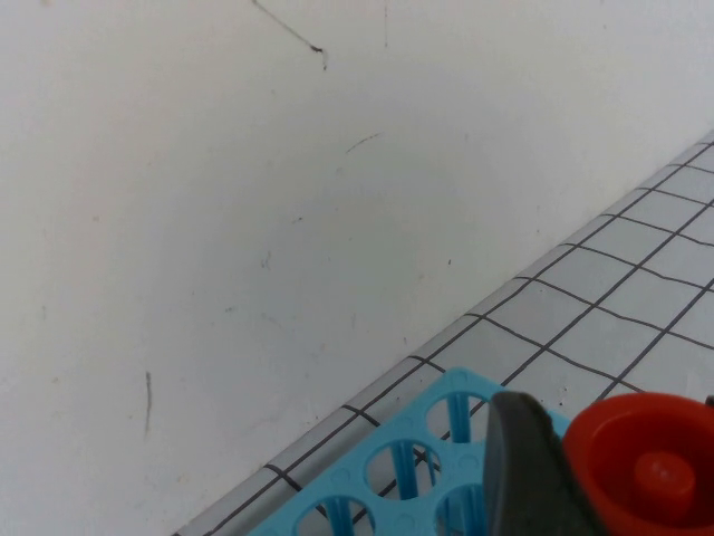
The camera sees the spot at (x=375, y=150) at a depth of 306 millimeters.
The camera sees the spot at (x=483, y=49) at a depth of 333 millimeters.
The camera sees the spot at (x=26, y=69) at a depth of 201 millimeters.
